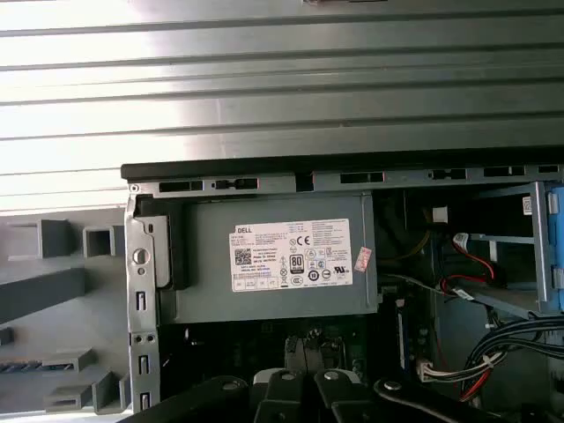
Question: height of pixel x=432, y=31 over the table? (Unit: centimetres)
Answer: It's 0.0 centimeters up.

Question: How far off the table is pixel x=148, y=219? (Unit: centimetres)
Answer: Its height is 16.7 centimeters.

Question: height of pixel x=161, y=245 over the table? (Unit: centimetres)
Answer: It's 16.6 centimeters up.

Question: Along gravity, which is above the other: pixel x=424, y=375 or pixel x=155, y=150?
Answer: It's pixel x=424, y=375.

